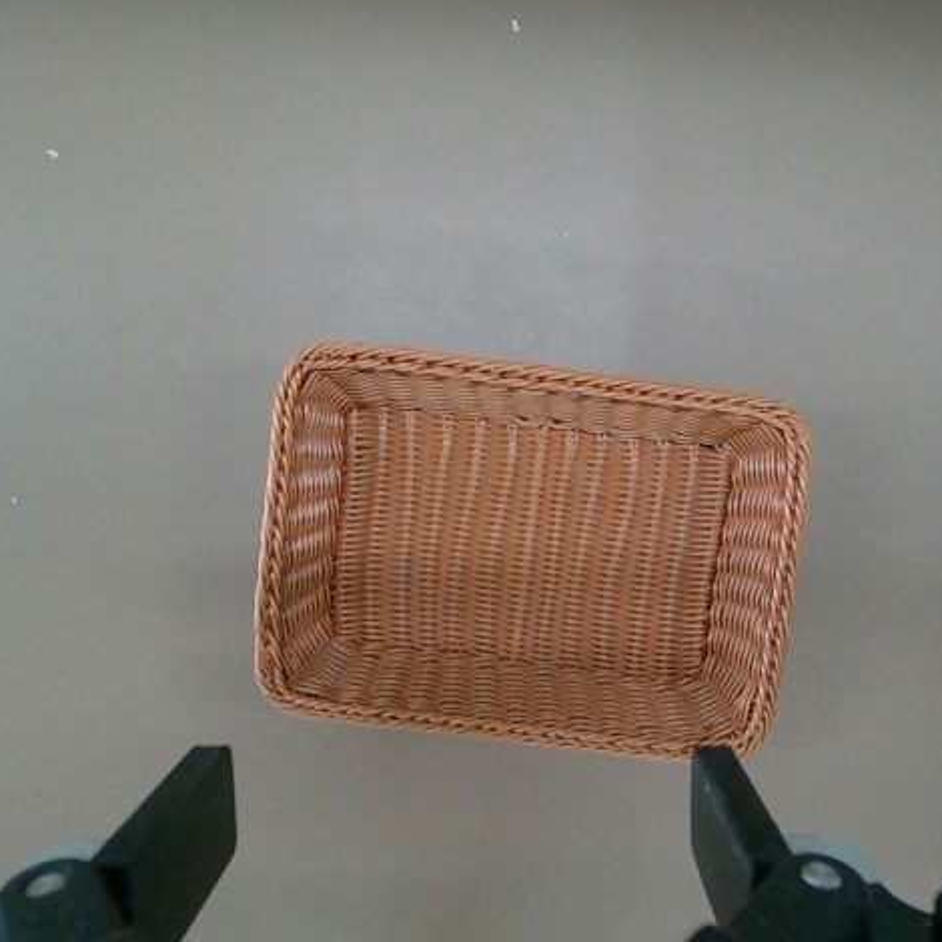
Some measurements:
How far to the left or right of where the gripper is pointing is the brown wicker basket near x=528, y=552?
Right 2 centimeters
